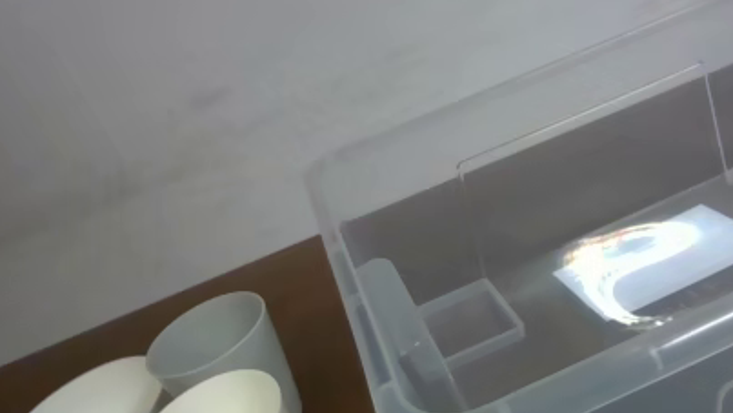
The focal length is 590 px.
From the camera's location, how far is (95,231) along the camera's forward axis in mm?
609

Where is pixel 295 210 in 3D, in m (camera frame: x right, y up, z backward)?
(-0.074, -0.005, -0.629)

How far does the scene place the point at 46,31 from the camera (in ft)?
1.800

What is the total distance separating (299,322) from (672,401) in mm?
363

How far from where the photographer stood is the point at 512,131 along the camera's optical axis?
1.306 feet

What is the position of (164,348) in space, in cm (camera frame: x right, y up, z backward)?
(-12.4, -8.8, -36.5)

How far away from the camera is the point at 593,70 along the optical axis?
39.3 cm

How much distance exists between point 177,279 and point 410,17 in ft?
1.179

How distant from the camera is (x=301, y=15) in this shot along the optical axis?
1.868ft

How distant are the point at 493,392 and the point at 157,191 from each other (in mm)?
409

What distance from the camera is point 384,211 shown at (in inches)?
15.81

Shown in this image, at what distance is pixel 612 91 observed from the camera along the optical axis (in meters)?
0.400

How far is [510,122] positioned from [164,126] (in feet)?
1.134

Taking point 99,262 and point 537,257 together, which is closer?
point 537,257

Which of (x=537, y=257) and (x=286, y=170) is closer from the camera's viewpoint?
(x=537, y=257)

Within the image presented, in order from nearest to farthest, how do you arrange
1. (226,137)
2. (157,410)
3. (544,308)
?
(544,308)
(157,410)
(226,137)

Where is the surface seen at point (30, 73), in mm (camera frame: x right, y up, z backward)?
(-301, 118, -557)

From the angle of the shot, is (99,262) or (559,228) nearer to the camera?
(559,228)

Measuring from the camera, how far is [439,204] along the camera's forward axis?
0.406 meters

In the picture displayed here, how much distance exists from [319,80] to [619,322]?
369mm

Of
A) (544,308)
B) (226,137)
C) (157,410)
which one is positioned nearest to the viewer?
(544,308)

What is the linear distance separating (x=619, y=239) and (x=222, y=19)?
396 mm

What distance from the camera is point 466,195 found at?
0.408 metres
